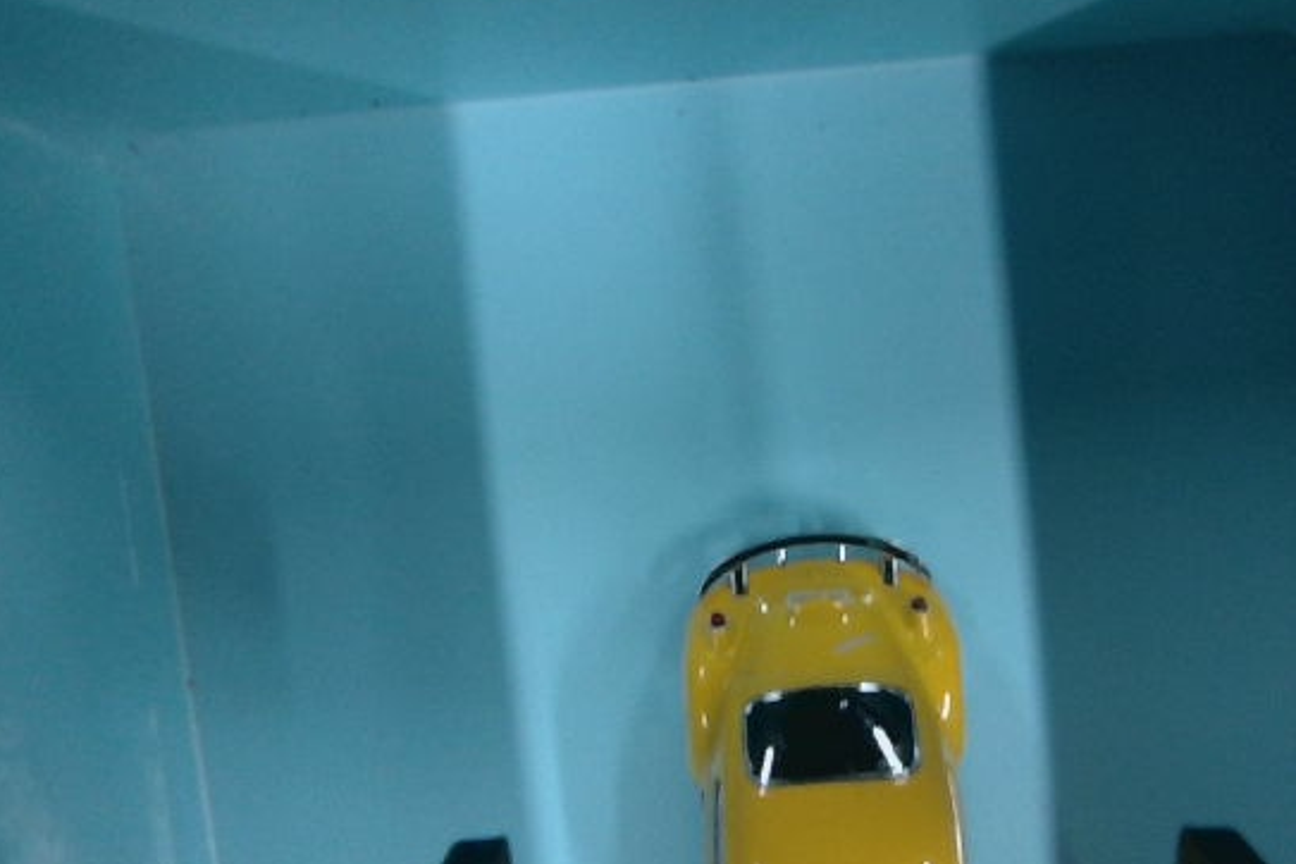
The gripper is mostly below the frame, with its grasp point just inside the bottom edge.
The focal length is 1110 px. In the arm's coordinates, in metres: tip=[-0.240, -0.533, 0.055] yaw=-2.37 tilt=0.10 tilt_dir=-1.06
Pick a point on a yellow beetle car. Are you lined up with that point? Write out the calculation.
Yellow beetle car: pixel (827, 717)
Spot straight below the gripper: (834, 856)
Gap right in the image ≈ 0.000 m
Gap up in the image ≈ 0.018 m
Image right, in the arm's axes = (cos(yaw), sin(yaw)) = (cos(-2.37), sin(-2.37)) = (-0.717, -0.697)
Image up, in the arm's axes = (-sin(yaw), cos(yaw)) = (0.697, -0.717)
Move = gap right × image right + gap up × image up = 0.000 × (-0.717, -0.697) + 0.018 × (0.697, -0.717) = (0.013, -0.013) m
New position = tip + move = (-0.240, -0.533) + (0.013, -0.013) = (-0.227, -0.546) m
Distance to move = √(0.013² + (-0.013)²) = 0.018 m
Lined up (within 0.02 m)? 0.018 < 0.02, so yes
